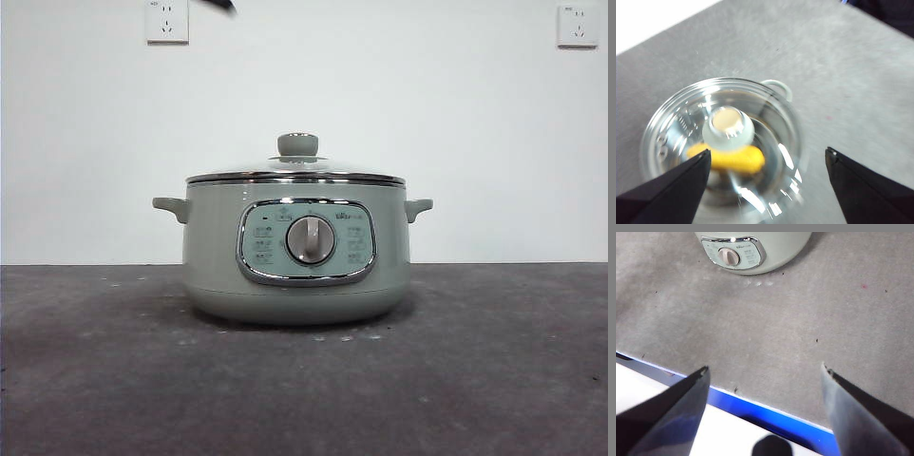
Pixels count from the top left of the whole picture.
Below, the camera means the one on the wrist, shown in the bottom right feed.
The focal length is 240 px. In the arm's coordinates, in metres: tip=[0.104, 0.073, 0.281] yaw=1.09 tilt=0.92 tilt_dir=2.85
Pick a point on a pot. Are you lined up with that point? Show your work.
Pot: at (770, 233)
Spot straight below the gripper: (812, 438)
Gap right in the image ≈ -0.037 m
Gap up in the image ≈ 0.301 m
Image right, in the arm's axes = (cos(yaw), sin(yaw)) = (cos(1.09), sin(1.09)) = (0.462, 0.887)
Image up, in the arm's axes = (-sin(yaw), cos(yaw)) = (-0.887, 0.462)
Move = gap right * image right + gap up * image up = -0.037 * (0.462, 0.887) + 0.301 * (-0.887, 0.462) = (-0.284, 0.106) m
Goal = tip + move = (0.104, 0.073) + (-0.284, 0.106) = (-0.180, 0.179) m
Distance to move = sqrt((-0.284)^2 + 0.106^2) = 0.303 m
Lined up (within 0.02 m)? 0.303 >= 0.02, so no
